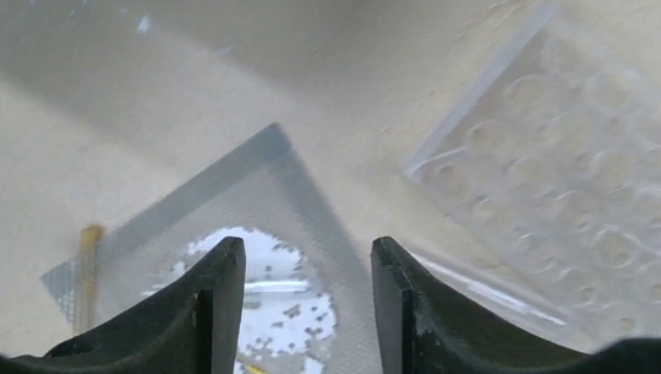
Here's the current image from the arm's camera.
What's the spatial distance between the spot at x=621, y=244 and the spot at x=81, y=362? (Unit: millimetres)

212 mm.

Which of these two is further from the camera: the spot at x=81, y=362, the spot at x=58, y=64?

The spot at x=58, y=64.

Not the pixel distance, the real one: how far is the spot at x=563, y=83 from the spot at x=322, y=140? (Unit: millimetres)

98 mm.

